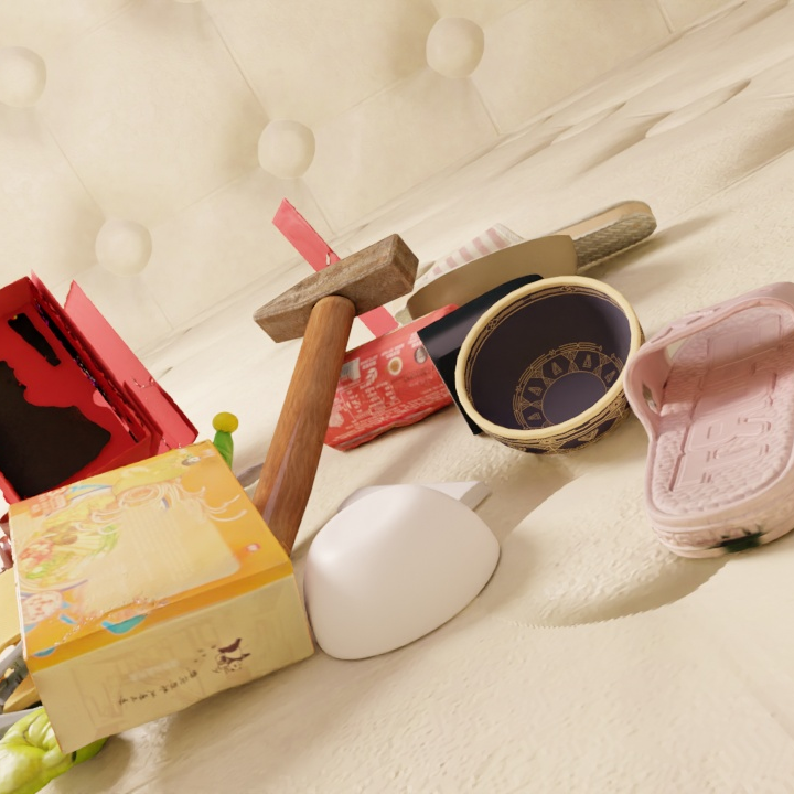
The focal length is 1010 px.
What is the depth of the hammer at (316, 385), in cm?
79.0
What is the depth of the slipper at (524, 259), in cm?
97.1
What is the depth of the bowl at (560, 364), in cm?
61.6
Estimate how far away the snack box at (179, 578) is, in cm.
60.9
